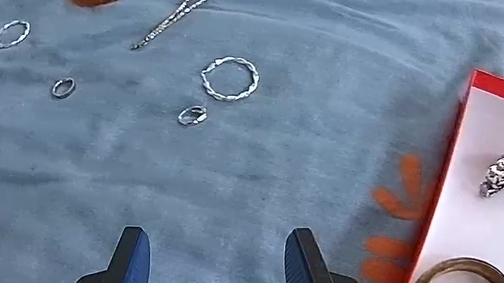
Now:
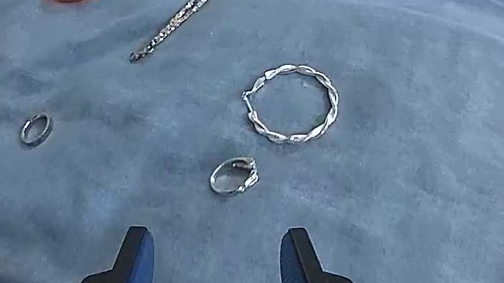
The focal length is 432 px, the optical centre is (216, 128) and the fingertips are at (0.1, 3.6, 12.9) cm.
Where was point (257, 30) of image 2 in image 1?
[213, 35]
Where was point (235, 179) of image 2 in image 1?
[192, 117]
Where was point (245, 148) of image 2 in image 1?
[200, 101]
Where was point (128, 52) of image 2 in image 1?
[129, 43]
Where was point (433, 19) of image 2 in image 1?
[327, 35]
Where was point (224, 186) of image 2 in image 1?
[186, 120]
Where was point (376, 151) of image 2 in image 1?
[276, 106]
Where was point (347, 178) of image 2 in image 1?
[257, 119]
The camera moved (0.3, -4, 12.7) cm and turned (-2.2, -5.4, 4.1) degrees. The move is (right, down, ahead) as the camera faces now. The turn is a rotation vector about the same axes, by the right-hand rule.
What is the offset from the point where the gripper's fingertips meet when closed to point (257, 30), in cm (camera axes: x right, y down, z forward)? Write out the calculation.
Match in image 1: (213, 35)
Lens distortion: small
Without the rotation = (213, 35) rotated by (2.2, 5.4, -4.1) degrees = (247, 16)
Parallax in y = 16 - 30 = -14 px
Pixels from centre = 16 - 128 = -112 px
Depth = (focal length * move down - pixels from centre * move ahead) / parallax = (432 * (-4) - (-112) * 12.7) / (-14) = (-1728 - (-1422.4)) / (-14) = -305.6 / (-14) = 21.8 cm
Right of the camera = (x - centre x) * depth / focal length = (257 - 216) * 21.8 / 432 = 2.1 cm
Down from the camera = (y - centre y) * depth / focal length = (30 - 128) * 21.8 / 432 = -4.9 cm
From the fingertips = (right, down, depth) - fingertips = (2.1, -4.9, 21.8) - (0.1, 3.6, 12.9) = (2.0, -8.5, 8.9) cm
If I closed now, would that point be between the fingertips? no
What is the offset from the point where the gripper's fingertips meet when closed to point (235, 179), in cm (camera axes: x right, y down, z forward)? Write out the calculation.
Match in image 1: (192, 117)
Lens distortion: small
Without the rotation = (192, 117) rotated by (2.2, 5.4, -4.1) degrees = (231, 101)
Parallax in y = 101 - 179 = -78 px
Pixels from centre = 101 - 128 = -27 px
Depth = (focal length * move down - pixels from centre * move ahead) / parallax = (432 * (-4) - (-27) * 12.7) / (-78) = (-1728 - (-342.9)) / (-78) = -1385.1 / (-78) = 17.8 cm
Right of the camera = (x - centre x) * depth / focal length = (235 - 216) * 17.8 / 432 = 0.8 cm
Down from the camera = (y - centre y) * depth / focal length = (179 - 128) * 17.8 / 432 = 2.1 cm
From the fingertips = (right, down, depth) - fingertips = (0.8, 2.1, 17.8) - (0.1, 3.6, 12.9) = (0.7, -1.5, 4.9) cm
If I closed now, would that point be between the fingertips? no
